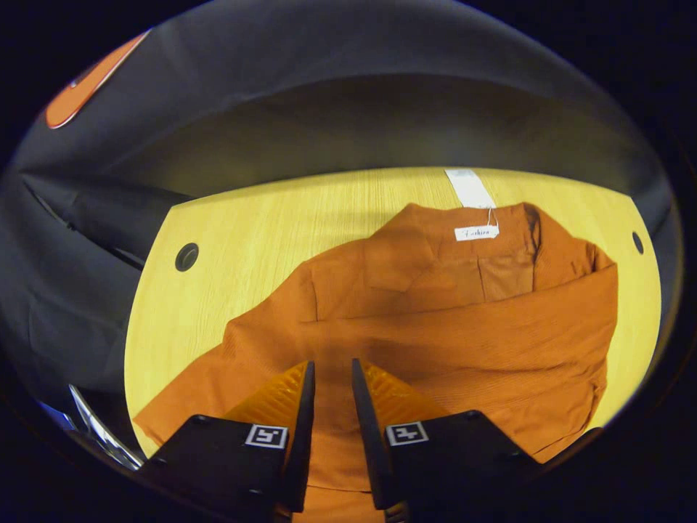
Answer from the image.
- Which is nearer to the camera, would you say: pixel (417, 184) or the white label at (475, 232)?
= white label at (475, 232)
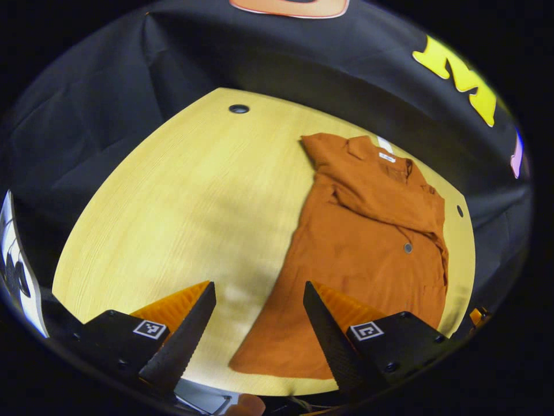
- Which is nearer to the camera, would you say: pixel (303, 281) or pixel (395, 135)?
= pixel (303, 281)
